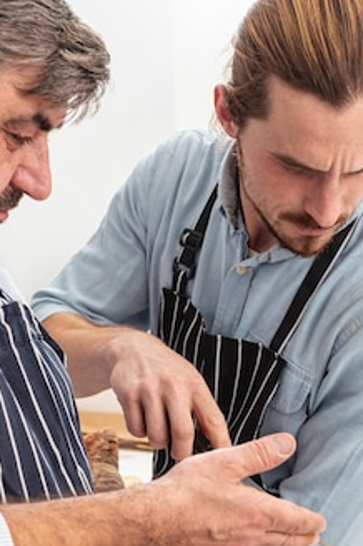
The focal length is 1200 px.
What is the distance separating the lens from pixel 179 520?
125 cm

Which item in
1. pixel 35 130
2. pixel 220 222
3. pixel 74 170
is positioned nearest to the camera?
pixel 35 130

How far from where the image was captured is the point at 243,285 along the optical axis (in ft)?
5.90

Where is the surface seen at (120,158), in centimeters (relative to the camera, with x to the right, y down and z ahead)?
(-16, -31, 324)

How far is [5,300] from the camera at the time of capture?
5.01 feet

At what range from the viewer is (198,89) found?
351 centimetres

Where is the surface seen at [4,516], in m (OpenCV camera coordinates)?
(-0.17, 0.23, 1.11)

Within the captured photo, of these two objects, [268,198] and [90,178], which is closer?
[268,198]

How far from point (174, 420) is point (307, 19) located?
1.79 feet

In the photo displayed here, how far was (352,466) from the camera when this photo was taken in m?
1.57

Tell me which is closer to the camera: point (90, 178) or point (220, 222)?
point (220, 222)

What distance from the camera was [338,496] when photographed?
157cm

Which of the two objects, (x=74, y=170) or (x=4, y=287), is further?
(x=74, y=170)

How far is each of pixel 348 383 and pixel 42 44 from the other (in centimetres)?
63

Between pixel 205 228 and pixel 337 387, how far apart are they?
0.37m

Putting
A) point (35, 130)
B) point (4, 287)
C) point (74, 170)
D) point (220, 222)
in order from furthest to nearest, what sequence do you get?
point (74, 170), point (220, 222), point (4, 287), point (35, 130)

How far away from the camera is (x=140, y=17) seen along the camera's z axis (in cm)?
323

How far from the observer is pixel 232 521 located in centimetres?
129

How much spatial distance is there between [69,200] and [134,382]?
1555mm

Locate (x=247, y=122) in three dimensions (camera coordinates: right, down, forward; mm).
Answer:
(89, -205, 1645)

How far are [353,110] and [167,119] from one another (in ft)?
6.09

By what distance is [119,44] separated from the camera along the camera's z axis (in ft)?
10.5

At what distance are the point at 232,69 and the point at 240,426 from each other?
52cm
